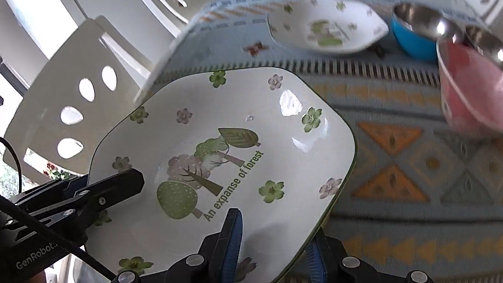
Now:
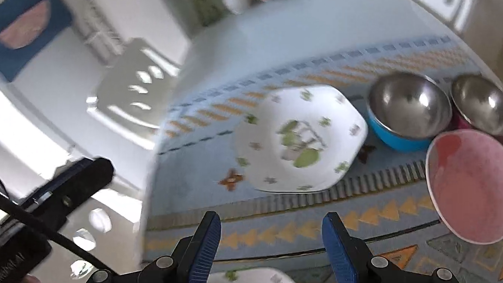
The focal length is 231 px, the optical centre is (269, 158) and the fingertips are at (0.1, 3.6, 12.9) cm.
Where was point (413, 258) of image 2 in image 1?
[418, 140]
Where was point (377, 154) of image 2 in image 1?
[393, 56]
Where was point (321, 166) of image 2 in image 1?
[342, 47]
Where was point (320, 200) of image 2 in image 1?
[336, 71]
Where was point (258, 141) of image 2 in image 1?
[290, 25]
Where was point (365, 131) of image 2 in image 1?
[386, 31]
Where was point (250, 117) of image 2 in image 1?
[287, 7]
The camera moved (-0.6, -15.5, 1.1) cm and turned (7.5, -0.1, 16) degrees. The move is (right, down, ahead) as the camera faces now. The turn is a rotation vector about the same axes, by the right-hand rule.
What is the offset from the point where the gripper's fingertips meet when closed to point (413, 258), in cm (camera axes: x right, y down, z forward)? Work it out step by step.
In image 1: (418, 140)
Lens distortion: too large to triangulate
Depth ≈ 21.3 cm
Right of the camera ≈ 16.9 cm
Down from the camera ≈ 11.6 cm
Offset = (right, down, depth) − fingertips = (16.9, 11.6, 21.3) − (0.1, 3.6, 12.9) = (16.8, 8.0, 8.4) cm
Between the fingers? no
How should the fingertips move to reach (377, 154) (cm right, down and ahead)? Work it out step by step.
In image 1: (393, 56)
Lens distortion: too large to triangulate
Depth ≈ 29.7 cm
Right of the camera ≈ 15.2 cm
Down from the camera ≈ -0.6 cm
Offset = (right, down, depth) − fingertips = (15.2, -0.6, 29.7) − (0.1, 3.6, 12.9) = (15.1, -4.2, 16.8) cm
Between the fingers? no
